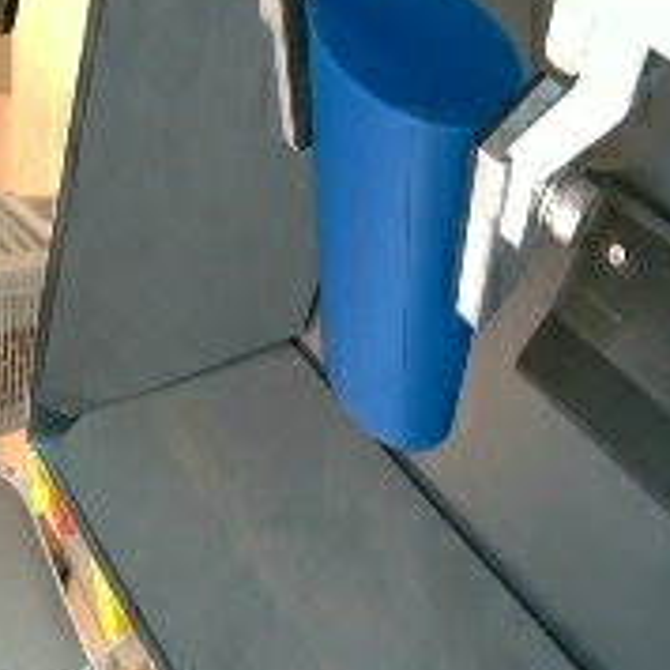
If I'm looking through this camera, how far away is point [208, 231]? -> 477 mm
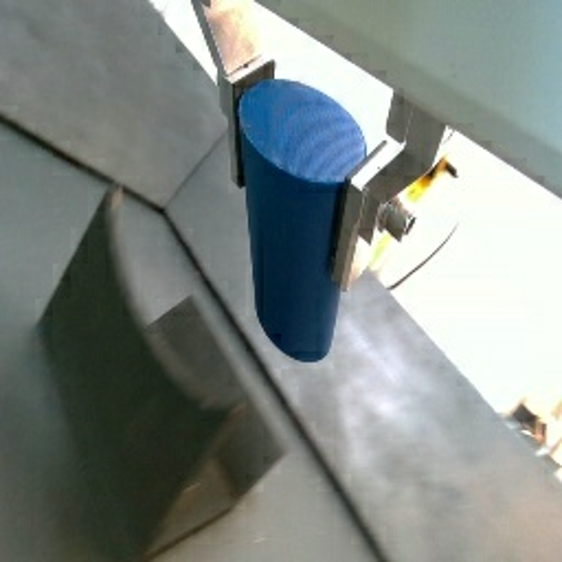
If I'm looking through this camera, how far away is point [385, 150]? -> 105 mm
